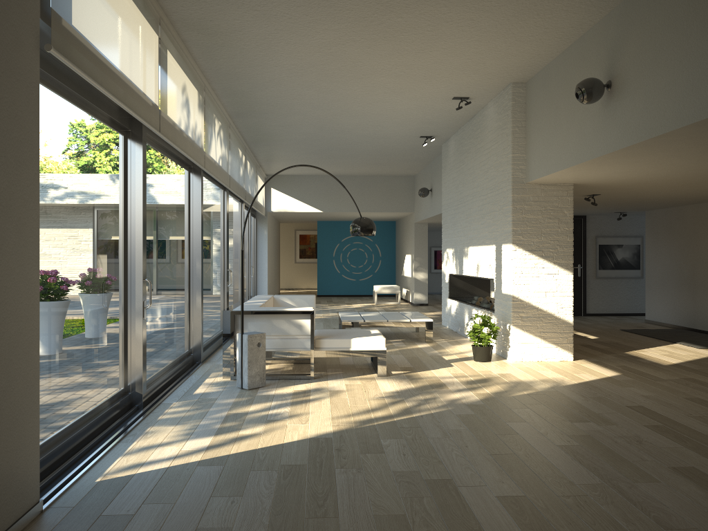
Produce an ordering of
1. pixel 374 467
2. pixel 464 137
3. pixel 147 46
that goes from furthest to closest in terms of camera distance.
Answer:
pixel 464 137
pixel 147 46
pixel 374 467

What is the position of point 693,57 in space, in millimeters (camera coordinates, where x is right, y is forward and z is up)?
(2058, 3713, 1210)

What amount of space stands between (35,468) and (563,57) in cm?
527

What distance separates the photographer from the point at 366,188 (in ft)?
47.0

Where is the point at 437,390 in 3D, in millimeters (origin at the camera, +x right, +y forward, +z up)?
(711, 5229, -1138)

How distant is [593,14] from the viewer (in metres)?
4.83

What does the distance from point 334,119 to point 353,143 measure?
182 centimetres

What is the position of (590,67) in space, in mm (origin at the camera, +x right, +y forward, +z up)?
(1973, 5123, 1589)

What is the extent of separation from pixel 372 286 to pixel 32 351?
1527 centimetres

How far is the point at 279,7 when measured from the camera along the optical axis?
15.4 ft

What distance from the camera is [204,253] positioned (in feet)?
22.8

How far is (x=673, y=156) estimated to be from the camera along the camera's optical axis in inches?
195

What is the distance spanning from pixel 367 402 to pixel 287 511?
7.00ft

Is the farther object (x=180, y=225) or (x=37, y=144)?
(x=180, y=225)

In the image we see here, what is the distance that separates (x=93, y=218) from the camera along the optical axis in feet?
13.1

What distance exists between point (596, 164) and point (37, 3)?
14.6 feet

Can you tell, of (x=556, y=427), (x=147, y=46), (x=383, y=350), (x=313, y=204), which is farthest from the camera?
(x=313, y=204)

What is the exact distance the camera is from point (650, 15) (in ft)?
13.7

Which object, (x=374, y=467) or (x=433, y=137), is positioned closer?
(x=374, y=467)

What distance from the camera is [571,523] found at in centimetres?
262

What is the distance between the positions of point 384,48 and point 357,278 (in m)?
12.4

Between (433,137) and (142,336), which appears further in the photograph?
(433,137)

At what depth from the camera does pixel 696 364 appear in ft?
21.4
